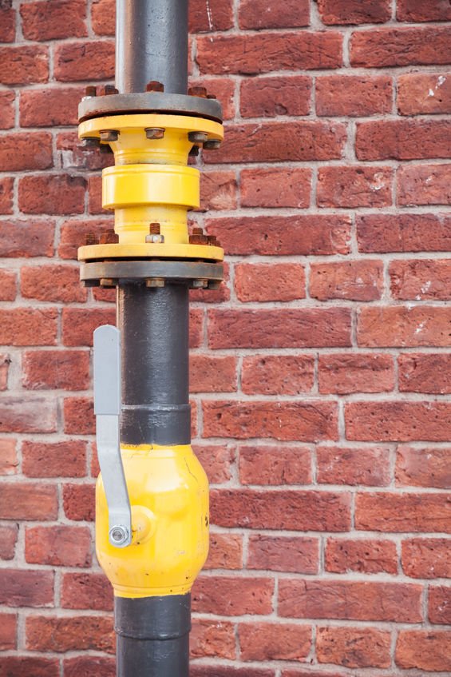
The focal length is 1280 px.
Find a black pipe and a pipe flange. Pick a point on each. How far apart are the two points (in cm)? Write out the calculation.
Black pipe: pixel (154, 363), depth ≈ 186.3 cm
Pipe flange: pixel (150, 105), depth ≈ 180.2 cm
Gap in the image plane ≈ 36.4 cm
Depth gap = 186.3 - 180.2 = 6.1 cm
Distance = √(gap in the image plane² + depth gap²) = √(36.4² + 6.1²) = 36.9 cm
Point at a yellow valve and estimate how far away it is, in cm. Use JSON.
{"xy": [158, 523], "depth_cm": 183.1}
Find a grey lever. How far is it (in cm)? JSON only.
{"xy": [110, 432], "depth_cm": 176.0}
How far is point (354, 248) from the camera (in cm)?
247.0
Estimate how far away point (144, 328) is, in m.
1.862
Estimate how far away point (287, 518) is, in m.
2.486
